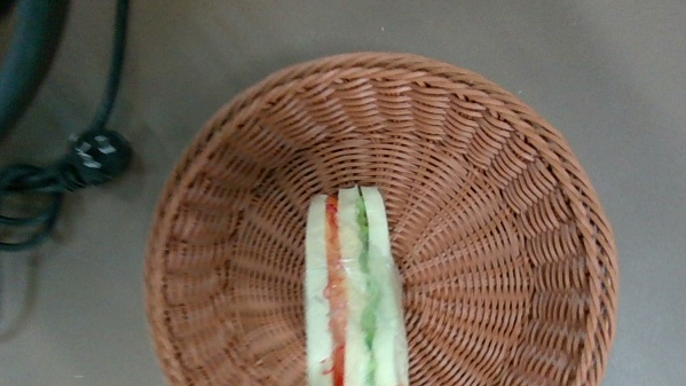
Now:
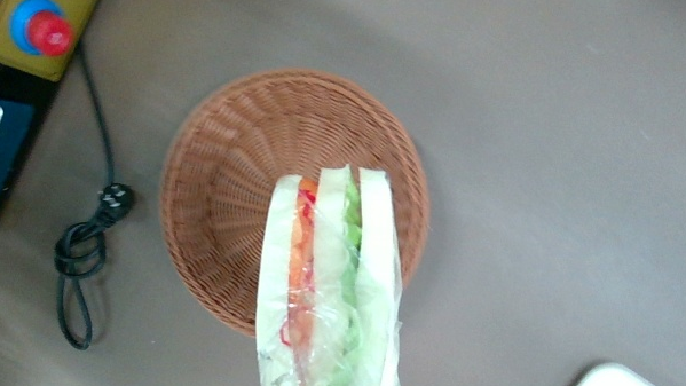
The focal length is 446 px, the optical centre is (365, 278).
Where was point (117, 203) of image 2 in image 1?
[96, 163]
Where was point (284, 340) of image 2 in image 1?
moved
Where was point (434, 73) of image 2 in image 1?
[675, 168]
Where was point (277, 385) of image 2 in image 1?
moved
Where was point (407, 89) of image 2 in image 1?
[620, 175]
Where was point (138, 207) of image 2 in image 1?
[128, 178]
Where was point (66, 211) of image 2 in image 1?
[21, 138]
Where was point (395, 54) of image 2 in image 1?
[627, 112]
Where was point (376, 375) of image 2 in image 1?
moved
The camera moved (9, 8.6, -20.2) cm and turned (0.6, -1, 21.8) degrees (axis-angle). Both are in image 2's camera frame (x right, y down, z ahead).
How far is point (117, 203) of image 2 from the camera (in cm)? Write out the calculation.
In image 1: (96, 163)
Lens distortion: small
Corrected for the turn = (96, 163) rotated by (-0.6, 1, -21.8) degrees = (85, 274)
Parallax in y = 274 - 203 = 71 px
Pixels from centre = 274 - 278 = -4 px
Depth = (focal length · move down - pixels from centre · move ahead) / parallax = (446 · 8.6 - (-4) · (-20.2)) / 71 = (3835.6 - 80.8) / 71 = 3754.8 / 71 = 52.9 cm
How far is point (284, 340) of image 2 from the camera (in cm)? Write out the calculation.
In image 1: it moved, so can't triangulate
Depth by eye ≈ 14.4 cm
